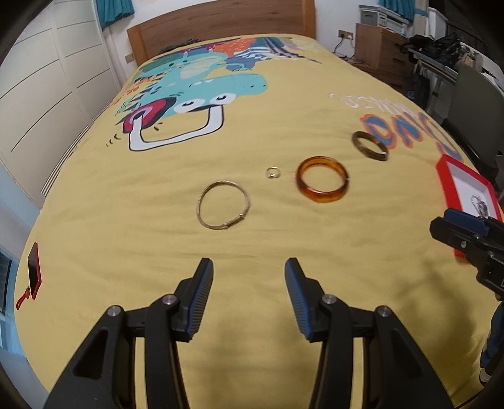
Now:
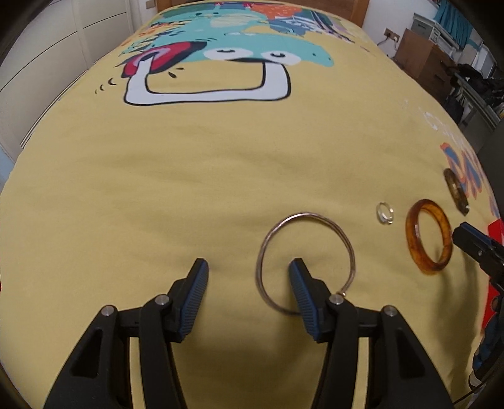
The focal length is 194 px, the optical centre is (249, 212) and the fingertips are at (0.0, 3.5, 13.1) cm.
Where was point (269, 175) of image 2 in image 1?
[202, 170]
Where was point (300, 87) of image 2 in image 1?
[230, 118]
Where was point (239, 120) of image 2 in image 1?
[191, 148]
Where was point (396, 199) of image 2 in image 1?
[285, 163]
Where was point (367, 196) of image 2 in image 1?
[259, 166]
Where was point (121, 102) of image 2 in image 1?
[128, 150]
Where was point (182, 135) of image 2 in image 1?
[164, 162]
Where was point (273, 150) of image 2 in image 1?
[206, 158]
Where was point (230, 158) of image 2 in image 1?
[185, 167]
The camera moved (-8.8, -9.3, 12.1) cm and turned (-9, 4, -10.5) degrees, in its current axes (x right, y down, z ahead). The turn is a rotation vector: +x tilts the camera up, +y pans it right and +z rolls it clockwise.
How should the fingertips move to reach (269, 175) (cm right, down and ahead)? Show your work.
Match in image 1: (202, 170)
Lens distortion: small
Corrected for the turn = (202, 170) rotated by (9, -4, 10.5) degrees = (197, 126)
Disparity in x = 197 - 269 = -72 px
Pixels from centre = 197 - 249 = -52 px
Depth = (focal length · move right - pixels from centre · move ahead) / disparity = (194 · (-8.8) - (-52) · 12.1) / (-72) = (-1707.2 - (-629.2)) / (-72) = -1078 / (-72) = 15.0 cm
Right of the camera = (x - centre x) · depth / focal length = (269 - 249) · 15.0 / 194 = 1.5 cm
Down from the camera = (y - centre y) · depth / focal length = (175 - 212) · 15.0 / 194 = -2.9 cm
Offset = (right, down, depth) - fingertips = (1.5, -2.9, 15.0) - (0.0, 3.5, 13.1) = (1.5, -6.4, 1.9) cm
Between the fingers? no
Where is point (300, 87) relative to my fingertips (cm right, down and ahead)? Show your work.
Match in image 1: (230, 118)
Lens distortion: too large to triangulate
Depth ≈ 20.1 cm
Right of the camera ≈ 6.4 cm
Down from the camera ≈ -15.7 cm
Offset = (right, down, depth) - fingertips = (6.4, -15.7, 20.1) - (0.0, 3.5, 13.1) = (6.4, -19.2, 7.0) cm
Between the fingers? no
